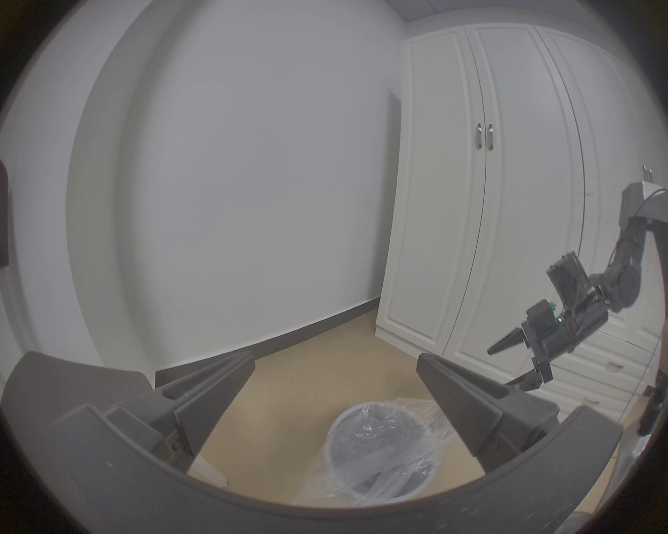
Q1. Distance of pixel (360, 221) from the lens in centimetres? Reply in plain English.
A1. The camera is 99.5 centimeters from pixel (360, 221).

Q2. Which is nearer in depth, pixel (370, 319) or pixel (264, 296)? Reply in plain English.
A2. It looks like pixel (264, 296) is nearer.

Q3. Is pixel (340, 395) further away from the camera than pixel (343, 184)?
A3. no

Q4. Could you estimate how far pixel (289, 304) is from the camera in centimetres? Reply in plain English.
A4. It's 80.9 centimeters away.

